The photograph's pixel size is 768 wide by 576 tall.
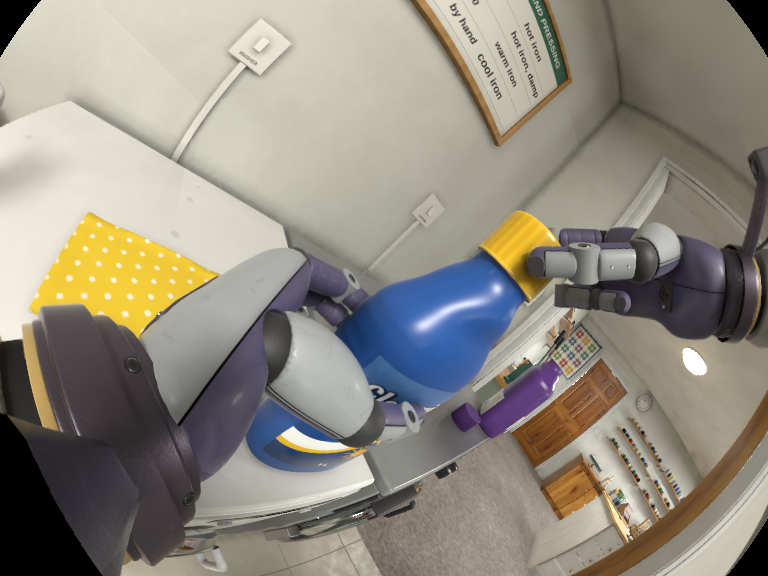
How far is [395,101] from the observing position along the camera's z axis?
504 millimetres

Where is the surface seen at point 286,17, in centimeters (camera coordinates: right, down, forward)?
(-17.7, -49.2, 29.0)

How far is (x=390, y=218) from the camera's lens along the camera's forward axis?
73.5 cm

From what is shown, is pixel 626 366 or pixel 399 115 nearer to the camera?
pixel 399 115

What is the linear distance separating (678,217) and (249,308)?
1.94 metres

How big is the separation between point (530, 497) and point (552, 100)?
3.99 meters

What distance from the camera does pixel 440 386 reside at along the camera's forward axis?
0.504 ft

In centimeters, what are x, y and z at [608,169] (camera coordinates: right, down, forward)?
(90.2, -47.6, 74.5)

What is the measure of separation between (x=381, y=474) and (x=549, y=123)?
3.560ft

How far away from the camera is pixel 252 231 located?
0.45 m

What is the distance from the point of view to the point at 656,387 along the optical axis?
2.29 meters

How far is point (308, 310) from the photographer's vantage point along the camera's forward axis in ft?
1.46

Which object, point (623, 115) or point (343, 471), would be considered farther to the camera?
point (623, 115)

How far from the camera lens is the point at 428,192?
0.73 m

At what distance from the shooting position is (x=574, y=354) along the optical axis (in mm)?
3637

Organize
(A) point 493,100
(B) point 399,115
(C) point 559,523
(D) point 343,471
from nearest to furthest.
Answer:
(D) point 343,471 → (B) point 399,115 → (A) point 493,100 → (C) point 559,523

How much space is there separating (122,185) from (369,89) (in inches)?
19.35

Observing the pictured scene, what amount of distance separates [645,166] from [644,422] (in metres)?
4.44

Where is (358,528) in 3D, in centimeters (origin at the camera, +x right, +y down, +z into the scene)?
(-12.0, 112.8, 90.9)

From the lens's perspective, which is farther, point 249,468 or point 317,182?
point 317,182

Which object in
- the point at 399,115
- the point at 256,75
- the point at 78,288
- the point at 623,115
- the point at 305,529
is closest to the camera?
the point at 78,288

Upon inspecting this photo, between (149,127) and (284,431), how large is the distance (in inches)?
22.54

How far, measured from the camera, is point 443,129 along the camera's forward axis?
1.967 ft
